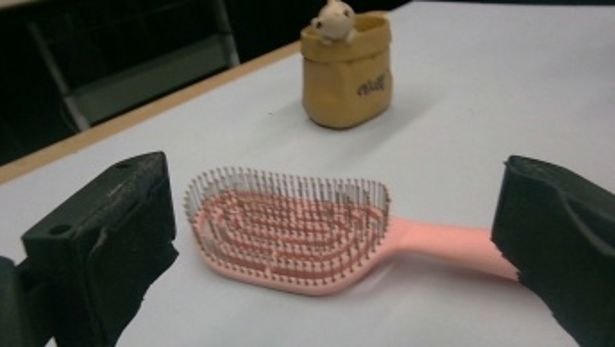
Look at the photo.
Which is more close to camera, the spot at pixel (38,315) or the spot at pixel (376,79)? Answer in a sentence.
For the spot at pixel (38,315) versus the spot at pixel (376,79), closer to the camera is the spot at pixel (38,315).
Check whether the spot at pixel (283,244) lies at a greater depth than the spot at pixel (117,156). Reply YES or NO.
NO.
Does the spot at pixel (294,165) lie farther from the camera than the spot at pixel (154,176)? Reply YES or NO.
YES.
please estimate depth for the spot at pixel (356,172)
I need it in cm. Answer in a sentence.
The distance from the camera to the spot at pixel (356,172) comes out to 28.8 cm.
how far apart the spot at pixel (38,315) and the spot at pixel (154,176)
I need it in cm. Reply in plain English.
Straight-line distance, the spot at pixel (38,315) to the spot at pixel (154,176): 3.7 cm.
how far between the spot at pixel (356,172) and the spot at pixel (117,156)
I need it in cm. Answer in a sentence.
The Euclidean distance from the spot at pixel (356,172) to the spot at pixel (117,156) measures 23.7 cm.
